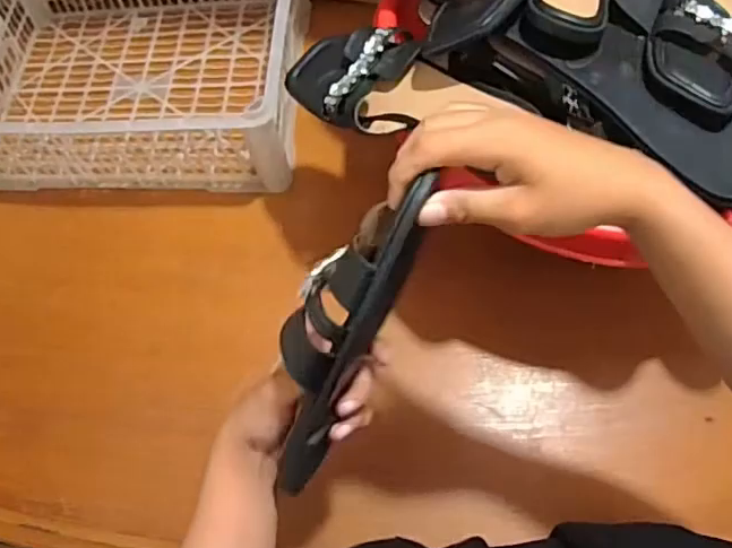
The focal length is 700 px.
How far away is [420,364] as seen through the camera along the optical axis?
2.297ft

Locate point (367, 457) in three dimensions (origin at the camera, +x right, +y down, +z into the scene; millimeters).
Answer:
(1, 178, 657)

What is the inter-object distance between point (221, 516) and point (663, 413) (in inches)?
17.46

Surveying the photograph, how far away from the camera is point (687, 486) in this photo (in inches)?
23.99

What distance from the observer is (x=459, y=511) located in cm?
61.7

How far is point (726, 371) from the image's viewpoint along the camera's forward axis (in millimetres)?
360

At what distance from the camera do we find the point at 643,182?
33.2 centimetres

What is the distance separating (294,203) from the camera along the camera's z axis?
2.586 feet

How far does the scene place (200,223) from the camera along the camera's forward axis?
782 mm

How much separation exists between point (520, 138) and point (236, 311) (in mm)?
458

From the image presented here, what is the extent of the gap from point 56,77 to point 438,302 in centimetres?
60.3

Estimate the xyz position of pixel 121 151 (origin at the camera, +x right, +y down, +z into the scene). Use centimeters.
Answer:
(-28.5, -13.6, 76.7)

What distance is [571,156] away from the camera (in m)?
0.33

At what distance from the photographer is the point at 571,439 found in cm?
65.1

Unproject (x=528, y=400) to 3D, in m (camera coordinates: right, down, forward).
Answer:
(0.159, 0.129, 0.675)
